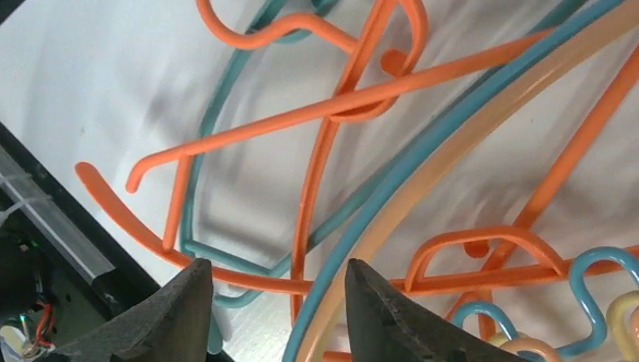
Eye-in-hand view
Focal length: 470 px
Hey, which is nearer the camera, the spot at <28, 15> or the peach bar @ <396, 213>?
the peach bar @ <396, 213>
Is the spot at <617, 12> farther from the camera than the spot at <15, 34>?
no
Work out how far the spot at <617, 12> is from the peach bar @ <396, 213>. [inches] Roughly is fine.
roughly 4 inches
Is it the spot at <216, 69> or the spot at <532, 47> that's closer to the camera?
the spot at <532, 47>
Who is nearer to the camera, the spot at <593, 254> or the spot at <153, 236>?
the spot at <593, 254>
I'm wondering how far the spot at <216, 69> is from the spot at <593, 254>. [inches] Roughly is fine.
roughly 8 inches
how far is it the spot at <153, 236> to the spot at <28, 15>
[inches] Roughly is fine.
roughly 7 inches
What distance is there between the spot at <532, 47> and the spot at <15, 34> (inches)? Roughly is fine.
roughly 13 inches
